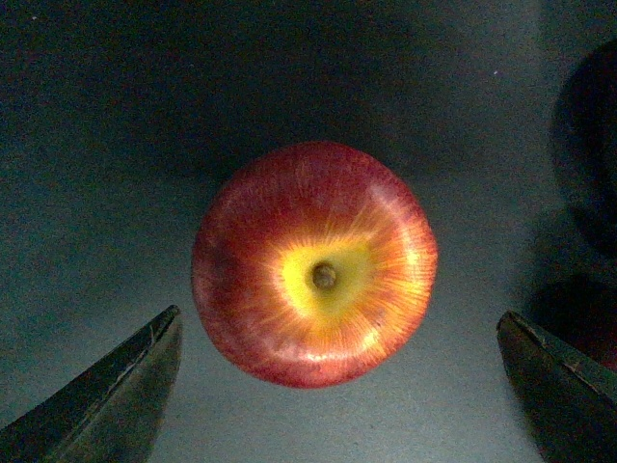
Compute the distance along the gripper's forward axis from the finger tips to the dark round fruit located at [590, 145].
3 in
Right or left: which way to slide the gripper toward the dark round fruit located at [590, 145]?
Right
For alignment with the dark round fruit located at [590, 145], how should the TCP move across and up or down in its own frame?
Right by 4 in, then up by 1 in
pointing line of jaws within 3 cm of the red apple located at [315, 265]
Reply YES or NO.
YES
